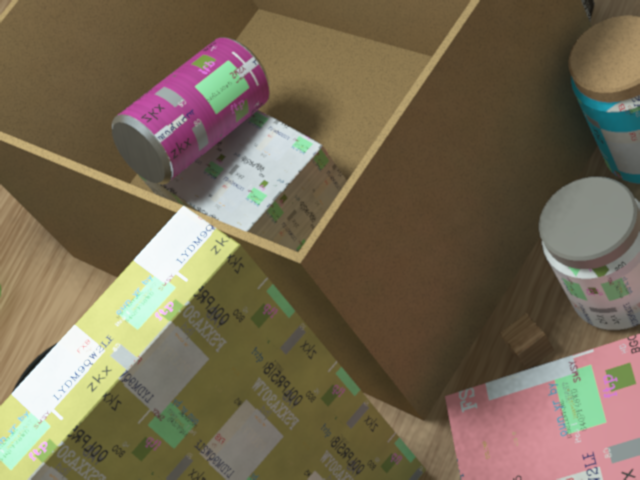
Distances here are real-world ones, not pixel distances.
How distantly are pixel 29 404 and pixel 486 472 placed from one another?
33.5cm

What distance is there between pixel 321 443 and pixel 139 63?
1.561 ft

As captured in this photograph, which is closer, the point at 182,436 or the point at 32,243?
the point at 182,436

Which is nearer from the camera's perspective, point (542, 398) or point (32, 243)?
point (542, 398)

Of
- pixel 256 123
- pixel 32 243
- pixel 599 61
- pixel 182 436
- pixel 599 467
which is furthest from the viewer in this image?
pixel 32 243

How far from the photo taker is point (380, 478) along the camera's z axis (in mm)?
1016

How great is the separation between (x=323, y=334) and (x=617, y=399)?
205 mm

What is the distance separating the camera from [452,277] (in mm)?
1044

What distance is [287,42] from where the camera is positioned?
135.0 centimetres

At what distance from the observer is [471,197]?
103.2 centimetres

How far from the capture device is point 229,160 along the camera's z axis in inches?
47.47

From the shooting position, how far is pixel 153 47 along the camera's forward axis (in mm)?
1305

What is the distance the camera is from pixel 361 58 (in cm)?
129.9

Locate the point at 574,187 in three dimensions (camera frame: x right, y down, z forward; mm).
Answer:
(174, -36, 1011)

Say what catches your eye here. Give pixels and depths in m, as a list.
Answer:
- jar [596, 250]: 0.975 m

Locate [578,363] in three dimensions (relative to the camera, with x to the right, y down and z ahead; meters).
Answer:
(0.179, 0.085, 1.019)

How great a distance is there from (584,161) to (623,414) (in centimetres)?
23.4

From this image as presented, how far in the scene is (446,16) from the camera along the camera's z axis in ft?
3.900
